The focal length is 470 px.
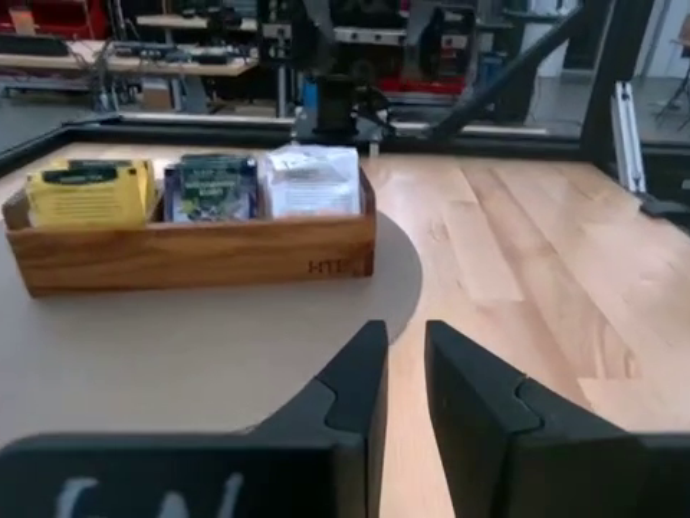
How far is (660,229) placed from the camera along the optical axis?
0.450 m

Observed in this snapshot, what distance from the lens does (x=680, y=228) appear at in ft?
1.498

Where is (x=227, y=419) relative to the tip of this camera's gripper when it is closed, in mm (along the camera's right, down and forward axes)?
(-73, 60, 125)

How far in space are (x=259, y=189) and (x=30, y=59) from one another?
192.1cm

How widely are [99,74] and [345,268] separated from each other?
1.784m

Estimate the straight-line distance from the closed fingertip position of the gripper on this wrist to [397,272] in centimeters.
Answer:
25.6

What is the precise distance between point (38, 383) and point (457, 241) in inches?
12.67

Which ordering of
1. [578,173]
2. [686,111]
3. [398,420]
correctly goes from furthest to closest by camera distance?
[686,111] > [578,173] > [398,420]

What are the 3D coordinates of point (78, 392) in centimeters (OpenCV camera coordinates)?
(-13.9, 7.0, 24.7)

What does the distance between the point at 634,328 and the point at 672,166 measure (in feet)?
1.479

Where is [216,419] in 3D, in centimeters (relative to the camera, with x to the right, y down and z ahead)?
(-6.4, 8.0, 23.3)

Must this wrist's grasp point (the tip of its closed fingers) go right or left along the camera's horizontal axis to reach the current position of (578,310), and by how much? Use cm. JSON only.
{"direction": "right", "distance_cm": 15.2}

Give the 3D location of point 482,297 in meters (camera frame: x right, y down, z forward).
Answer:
(0.100, 0.028, 0.336)

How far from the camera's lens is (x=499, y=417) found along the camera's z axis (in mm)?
61

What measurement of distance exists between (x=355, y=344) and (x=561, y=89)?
3.824 m

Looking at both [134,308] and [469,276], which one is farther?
[469,276]

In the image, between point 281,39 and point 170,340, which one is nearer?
point 170,340

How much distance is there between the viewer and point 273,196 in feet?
1.125

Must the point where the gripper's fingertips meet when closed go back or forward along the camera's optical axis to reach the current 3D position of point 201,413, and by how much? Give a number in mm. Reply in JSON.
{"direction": "forward", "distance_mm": 127}

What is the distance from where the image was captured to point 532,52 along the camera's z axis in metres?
0.576

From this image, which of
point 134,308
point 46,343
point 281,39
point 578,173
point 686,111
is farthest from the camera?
point 686,111

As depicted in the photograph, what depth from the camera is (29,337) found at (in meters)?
0.286

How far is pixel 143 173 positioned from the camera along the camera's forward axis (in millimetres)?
332

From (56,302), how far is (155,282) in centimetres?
6.3

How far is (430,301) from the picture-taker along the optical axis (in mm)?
330

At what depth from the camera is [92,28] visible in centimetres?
387.5

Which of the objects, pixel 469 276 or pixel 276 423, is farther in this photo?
pixel 469 276
